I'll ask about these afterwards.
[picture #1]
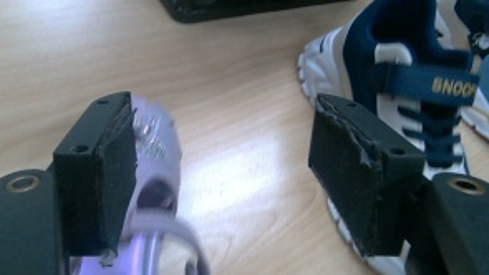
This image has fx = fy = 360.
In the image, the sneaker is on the right.
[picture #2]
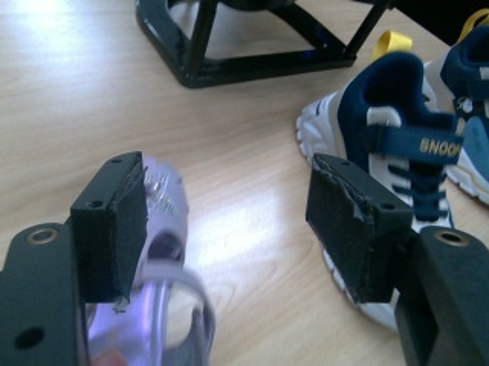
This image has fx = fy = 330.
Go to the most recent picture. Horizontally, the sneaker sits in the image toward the right.
